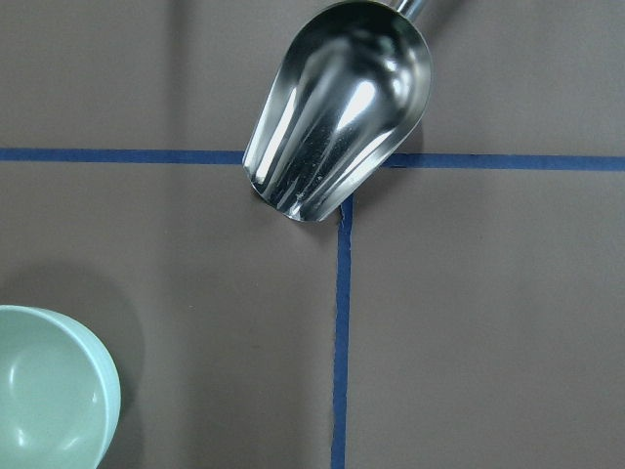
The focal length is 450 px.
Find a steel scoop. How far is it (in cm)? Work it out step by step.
Pixel: (350, 92)
Edge pixels: (277, 73), (408, 133)
Apparent size = sqrt((408 - 277)**2 + (133 - 73)**2) = 144 px
Actual size ~ 9.5 cm
Depth = focal length * actual size / apparent size = 450 * 9.5 / 144 = 29.7 cm
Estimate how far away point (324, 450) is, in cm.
32.6
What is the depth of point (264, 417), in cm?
33.0
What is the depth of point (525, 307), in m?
0.315
